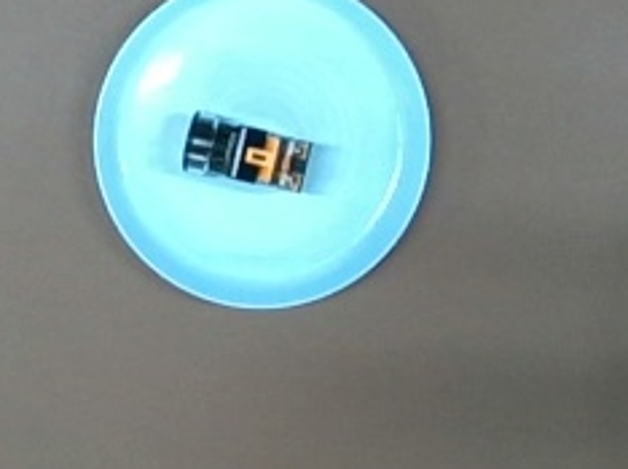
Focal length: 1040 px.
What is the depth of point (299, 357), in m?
0.603
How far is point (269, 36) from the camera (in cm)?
58.1
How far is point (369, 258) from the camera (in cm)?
58.2
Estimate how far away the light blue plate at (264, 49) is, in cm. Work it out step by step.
Physical size ~ 18.5 cm
Opposite edges: (95, 139), (430, 139)
Size in the image = 430 - 95 = 335 px
Distance from the camera = focal length * physical size / size in the image = 1040 * 18.5 / 335 = 57.4 cm
